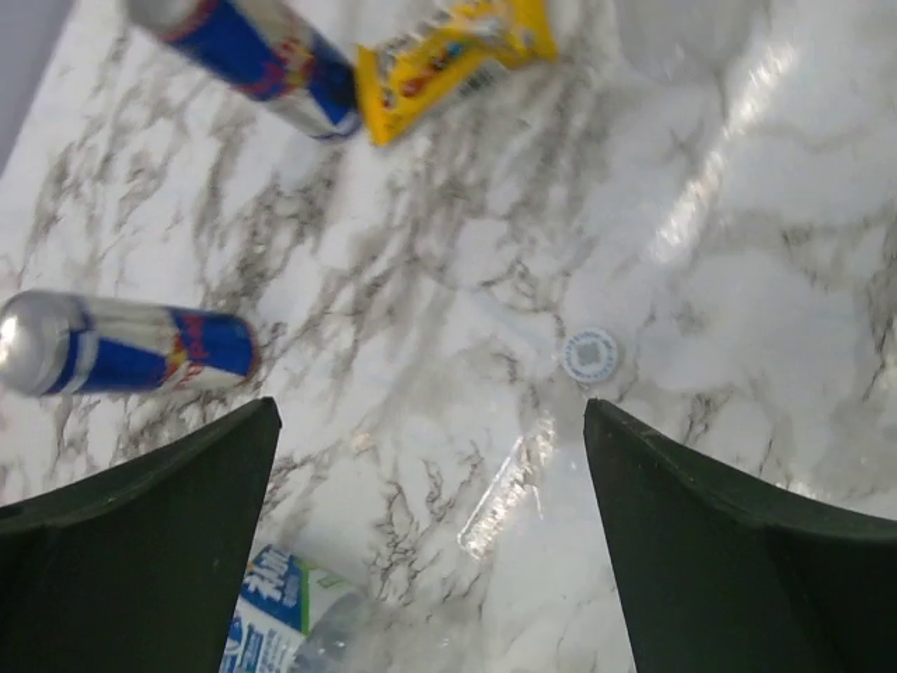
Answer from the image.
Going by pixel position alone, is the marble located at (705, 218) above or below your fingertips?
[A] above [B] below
[A] above
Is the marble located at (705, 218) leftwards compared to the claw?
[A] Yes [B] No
[B] No
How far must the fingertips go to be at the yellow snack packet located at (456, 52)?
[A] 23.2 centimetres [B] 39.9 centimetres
[A] 23.2 centimetres
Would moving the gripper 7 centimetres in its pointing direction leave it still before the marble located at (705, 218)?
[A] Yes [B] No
[A] Yes
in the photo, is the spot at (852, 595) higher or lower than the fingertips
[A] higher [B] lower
[B] lower
